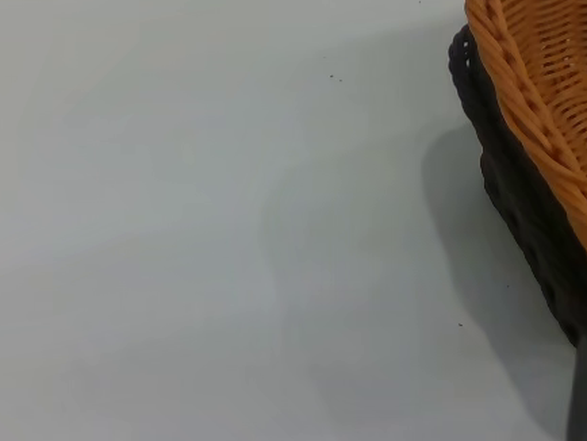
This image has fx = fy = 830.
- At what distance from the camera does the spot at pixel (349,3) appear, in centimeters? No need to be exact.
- 59 centimeters
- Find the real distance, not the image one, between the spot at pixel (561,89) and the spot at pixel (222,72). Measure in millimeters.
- 223 millimeters
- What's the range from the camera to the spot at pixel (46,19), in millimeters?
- 593 millimeters
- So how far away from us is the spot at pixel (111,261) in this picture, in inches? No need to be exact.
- 19 inches
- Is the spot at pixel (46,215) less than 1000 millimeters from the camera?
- Yes
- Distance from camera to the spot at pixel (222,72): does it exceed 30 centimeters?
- Yes
